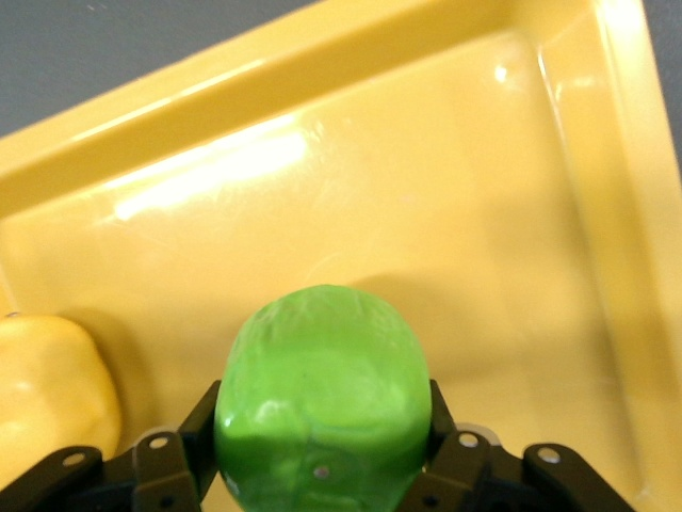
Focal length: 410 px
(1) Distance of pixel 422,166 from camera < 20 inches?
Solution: Yes.
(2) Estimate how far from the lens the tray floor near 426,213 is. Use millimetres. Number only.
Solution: 180
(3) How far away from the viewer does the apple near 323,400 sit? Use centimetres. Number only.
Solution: 10.5
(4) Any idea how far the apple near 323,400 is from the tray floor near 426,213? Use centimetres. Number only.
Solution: 10.2
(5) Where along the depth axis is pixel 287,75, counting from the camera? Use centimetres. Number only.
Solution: 16.3
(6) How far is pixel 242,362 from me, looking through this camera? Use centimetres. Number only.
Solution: 11.6
